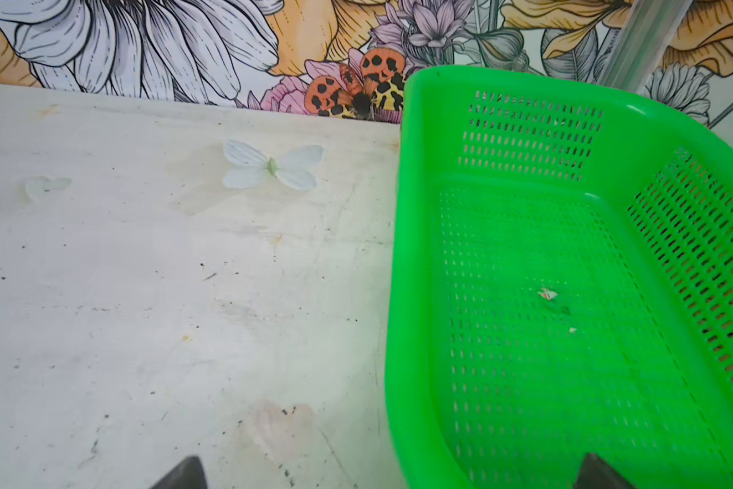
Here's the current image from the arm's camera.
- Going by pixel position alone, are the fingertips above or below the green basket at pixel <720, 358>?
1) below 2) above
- 1) below
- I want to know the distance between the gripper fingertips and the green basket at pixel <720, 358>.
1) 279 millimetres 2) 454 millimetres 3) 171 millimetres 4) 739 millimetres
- 1) 279 millimetres
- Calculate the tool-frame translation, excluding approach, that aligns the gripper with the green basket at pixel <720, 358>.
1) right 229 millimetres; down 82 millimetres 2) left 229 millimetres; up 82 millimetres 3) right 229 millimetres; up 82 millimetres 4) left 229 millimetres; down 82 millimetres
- 1) right 229 millimetres; down 82 millimetres
